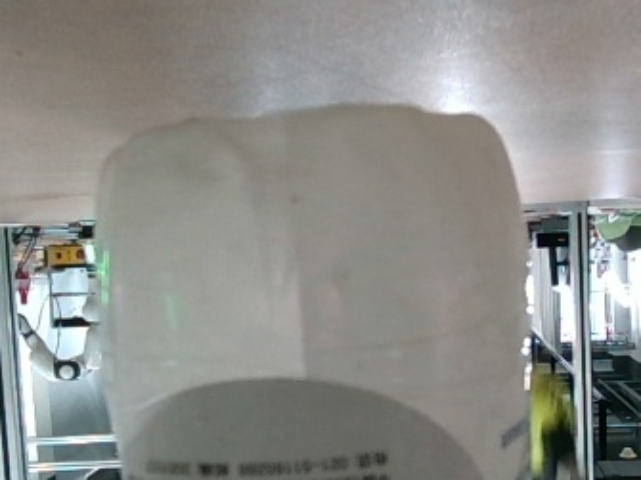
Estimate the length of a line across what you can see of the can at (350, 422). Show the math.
Actual size ≈ 6.2 cm
Edges: (113, 429), (526, 417)
Size in pixels = √((526 - 113)² + (429 - 417)²) = 413 px
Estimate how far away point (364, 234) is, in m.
0.102
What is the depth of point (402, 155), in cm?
10.5
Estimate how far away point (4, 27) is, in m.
0.173
